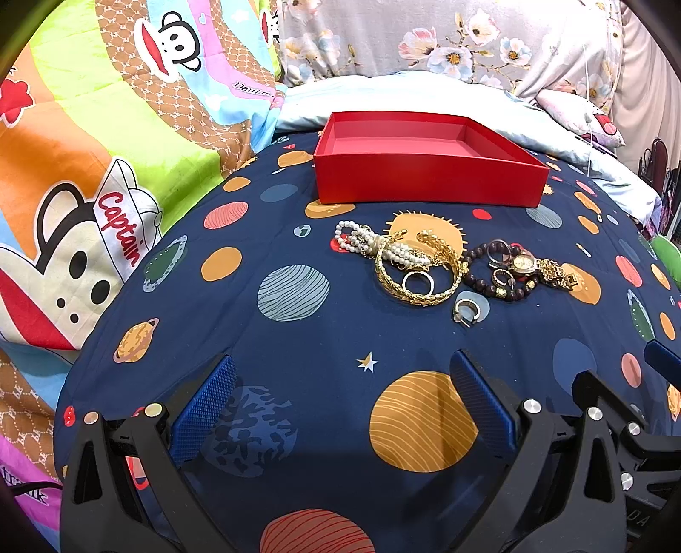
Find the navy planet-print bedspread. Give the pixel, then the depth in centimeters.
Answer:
(297, 332), 14.5 centimeters

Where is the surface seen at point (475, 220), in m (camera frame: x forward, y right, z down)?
(0.214, 0.123, -0.052)

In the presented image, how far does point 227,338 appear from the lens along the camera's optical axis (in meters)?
0.14

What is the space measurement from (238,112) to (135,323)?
0.42 m

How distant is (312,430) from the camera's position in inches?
4.12

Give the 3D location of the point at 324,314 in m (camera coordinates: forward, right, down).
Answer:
(0.153, -0.010, 0.022)

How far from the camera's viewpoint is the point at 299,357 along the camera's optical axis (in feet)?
0.44

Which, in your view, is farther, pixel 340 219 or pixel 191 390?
pixel 340 219

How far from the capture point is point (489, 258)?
179mm

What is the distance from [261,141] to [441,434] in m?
0.50

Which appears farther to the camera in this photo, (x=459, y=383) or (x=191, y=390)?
(x=459, y=383)

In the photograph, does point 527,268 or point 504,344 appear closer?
point 504,344

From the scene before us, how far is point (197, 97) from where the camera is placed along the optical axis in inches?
13.61

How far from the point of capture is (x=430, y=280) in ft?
0.53

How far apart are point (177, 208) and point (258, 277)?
17.7 cm

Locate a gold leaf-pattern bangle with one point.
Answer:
(419, 272)

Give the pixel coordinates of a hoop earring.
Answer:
[466,311]

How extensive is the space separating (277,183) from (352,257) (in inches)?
6.35

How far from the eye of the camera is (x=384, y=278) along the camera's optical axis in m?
0.16

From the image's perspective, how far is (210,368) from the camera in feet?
0.31
